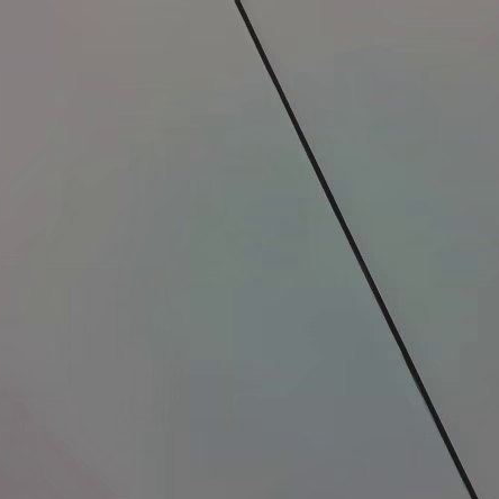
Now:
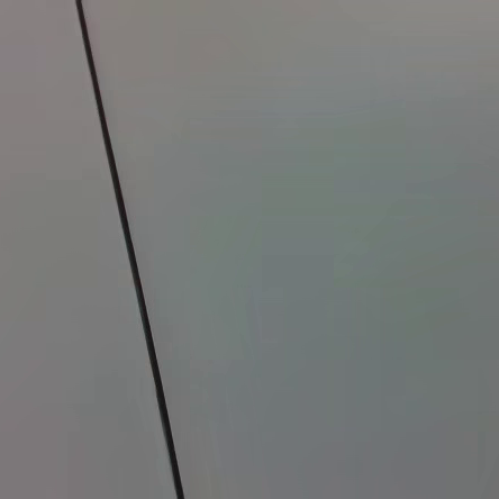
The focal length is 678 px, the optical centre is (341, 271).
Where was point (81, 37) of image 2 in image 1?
[254, 61]
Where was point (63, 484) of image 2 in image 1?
[346, 446]
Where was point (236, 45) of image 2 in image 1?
[388, 21]
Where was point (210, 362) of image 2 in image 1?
[438, 324]
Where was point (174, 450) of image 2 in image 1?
[427, 404]
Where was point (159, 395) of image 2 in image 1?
[401, 360]
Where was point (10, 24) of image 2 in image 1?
[194, 68]
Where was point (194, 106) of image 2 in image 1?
[365, 93]
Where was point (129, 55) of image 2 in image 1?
[298, 64]
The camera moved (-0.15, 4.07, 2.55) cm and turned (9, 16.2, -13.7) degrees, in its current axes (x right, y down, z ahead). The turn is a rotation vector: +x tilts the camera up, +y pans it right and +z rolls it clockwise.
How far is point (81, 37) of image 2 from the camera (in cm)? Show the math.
In image 1: (254, 61)
Lens distortion: small
Corrected for the turn = (254, 61) rotated by (-9, -16.2, 13.7) degrees = (99, 124)
Shift in y = 124 − 37 = 87 px
Pixels from centre = 124 − 271 = -147 px
Depth = (focal length × move down − pixels from centre × move ahead) / shift = (678 × 4.07 − (-147) × 2.55) / 87 = (2759.46 − (-374.85)) / 87 = 3134.31 / 87 = 36.0 cm
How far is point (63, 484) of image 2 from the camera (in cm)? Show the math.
In image 1: (346, 446)
Lens distortion: small
Corrected for the turn = (346, 446) rotated by (-9, -16.2, 13.7) degrees = (85, 548)
Shift in y = 548 − 484 = 64 px
Pixels from centre = 548 − 271 = 277 px
Depth = (focal length × move down − pixels from centre × move ahead) / shift = (678 × 4.07 − 277 × 2.55) / 64 = (2759.46 − 706.35) / 64 = 2053.11 / 64 = 32.1 cm
